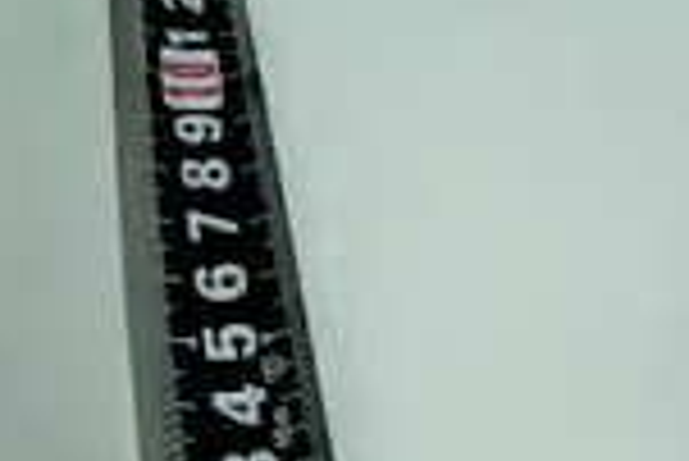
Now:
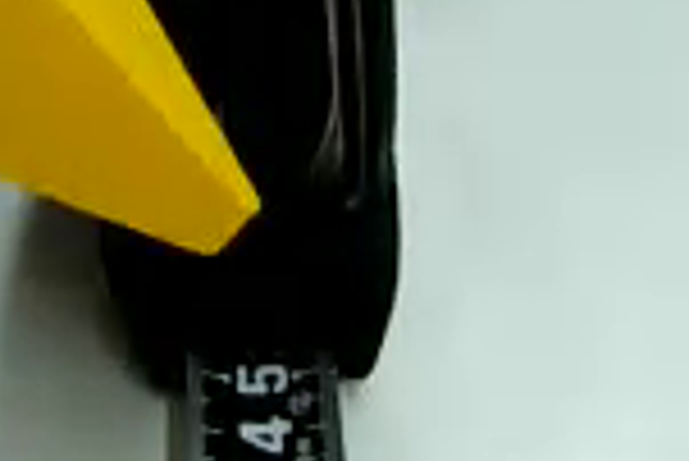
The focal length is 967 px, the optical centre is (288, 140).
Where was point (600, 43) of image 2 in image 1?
out of view
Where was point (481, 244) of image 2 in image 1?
out of view
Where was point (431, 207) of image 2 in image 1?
out of view
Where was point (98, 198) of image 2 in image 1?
out of view
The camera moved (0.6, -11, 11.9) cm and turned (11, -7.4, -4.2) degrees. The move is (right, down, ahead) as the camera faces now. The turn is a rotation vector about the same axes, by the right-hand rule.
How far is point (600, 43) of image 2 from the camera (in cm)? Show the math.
Match in image 1: out of view, so can't triangulate
Depth by eye ≈ 21.7 cm
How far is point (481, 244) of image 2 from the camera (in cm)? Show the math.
Match in image 1: out of view, so can't triangulate
Depth by eye ≈ 17.7 cm
